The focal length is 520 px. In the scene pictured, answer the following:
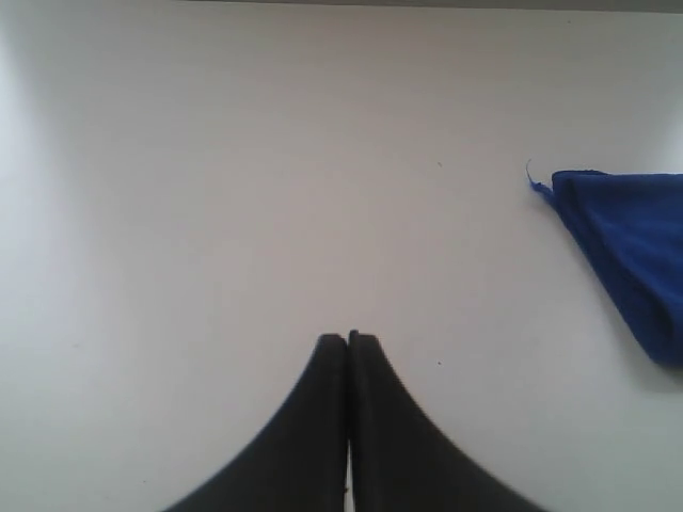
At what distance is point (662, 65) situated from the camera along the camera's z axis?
1.846 ft

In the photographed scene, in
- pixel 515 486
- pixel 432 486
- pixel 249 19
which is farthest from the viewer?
pixel 249 19

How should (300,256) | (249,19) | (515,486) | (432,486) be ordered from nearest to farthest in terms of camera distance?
(432,486)
(515,486)
(300,256)
(249,19)

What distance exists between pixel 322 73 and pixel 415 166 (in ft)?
0.574

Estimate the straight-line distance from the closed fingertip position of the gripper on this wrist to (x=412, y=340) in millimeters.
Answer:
155

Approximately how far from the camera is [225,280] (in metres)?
0.295

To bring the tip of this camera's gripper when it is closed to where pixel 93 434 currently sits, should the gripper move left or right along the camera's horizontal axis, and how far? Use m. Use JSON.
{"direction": "left", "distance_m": 0.105}

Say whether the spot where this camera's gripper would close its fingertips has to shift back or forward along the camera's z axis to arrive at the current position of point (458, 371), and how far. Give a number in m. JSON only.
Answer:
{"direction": "forward", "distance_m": 0.137}

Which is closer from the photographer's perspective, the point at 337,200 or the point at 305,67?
the point at 337,200

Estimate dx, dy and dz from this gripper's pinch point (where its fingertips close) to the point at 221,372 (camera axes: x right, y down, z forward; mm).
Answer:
(-58, 35, 130)

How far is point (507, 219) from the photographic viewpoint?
13.73 inches

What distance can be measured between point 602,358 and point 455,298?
0.077m

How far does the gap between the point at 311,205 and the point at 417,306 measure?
0.106 m

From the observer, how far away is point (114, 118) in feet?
1.387

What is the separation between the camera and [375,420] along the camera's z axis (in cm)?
8.1

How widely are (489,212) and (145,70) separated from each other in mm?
343

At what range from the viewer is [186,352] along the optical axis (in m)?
0.257

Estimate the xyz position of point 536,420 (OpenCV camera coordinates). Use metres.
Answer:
(0.088, 0.085, 0.238)

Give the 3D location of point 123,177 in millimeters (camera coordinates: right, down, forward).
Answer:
(-149, -38, 363)

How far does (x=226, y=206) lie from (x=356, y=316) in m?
0.123

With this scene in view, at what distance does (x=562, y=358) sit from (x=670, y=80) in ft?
1.343

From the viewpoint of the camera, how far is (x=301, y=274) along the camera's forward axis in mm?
300

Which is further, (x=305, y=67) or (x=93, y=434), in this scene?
(x=305, y=67)

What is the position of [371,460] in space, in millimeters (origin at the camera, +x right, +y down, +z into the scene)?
(4, 31, 71)

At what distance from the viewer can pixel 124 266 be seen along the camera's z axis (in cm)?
30.0

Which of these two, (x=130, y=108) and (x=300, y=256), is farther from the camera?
(x=130, y=108)

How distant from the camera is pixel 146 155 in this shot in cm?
38.6
